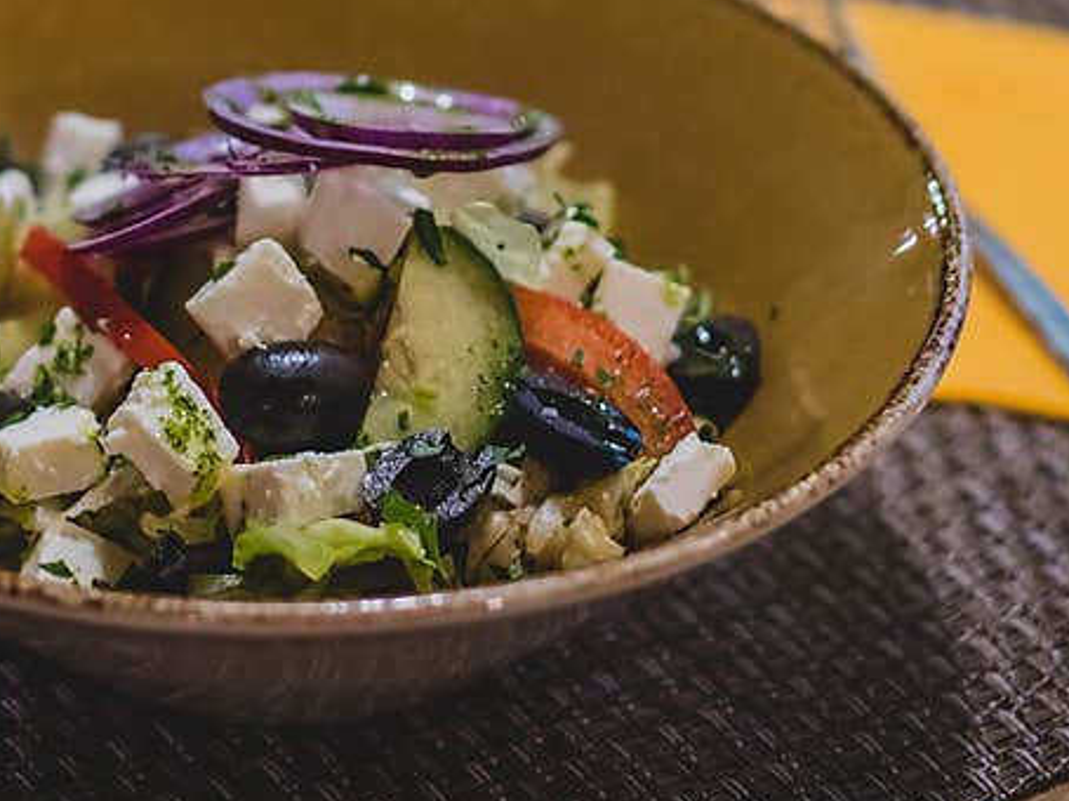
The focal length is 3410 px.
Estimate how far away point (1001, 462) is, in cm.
62.6
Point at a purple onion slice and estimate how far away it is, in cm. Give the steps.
Location: (380, 118)
Opposite edges: (206, 104), (559, 137)
Apparent size = sqrt((559 - 206)^2 + (137 - 104)^2) = 355 px
Real size: about 6.1 cm
Distance = focal length * real size / apparent size = 3410 * 6.1 / 355 = 58.6 cm
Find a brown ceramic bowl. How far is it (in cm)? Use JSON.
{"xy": [187, 22], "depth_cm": 64.6}
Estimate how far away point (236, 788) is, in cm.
55.6
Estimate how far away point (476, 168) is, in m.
0.58
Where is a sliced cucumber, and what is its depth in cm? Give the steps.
Location: (443, 345)
Opposite edges: (434, 427), (457, 234)
Apparent size = sqrt((457 - 434)^2 + (427 - 234)^2) = 194 px
Real size: about 3.2 cm
Distance = focal length * real size / apparent size = 3410 * 3.2 / 194 = 56.2 cm
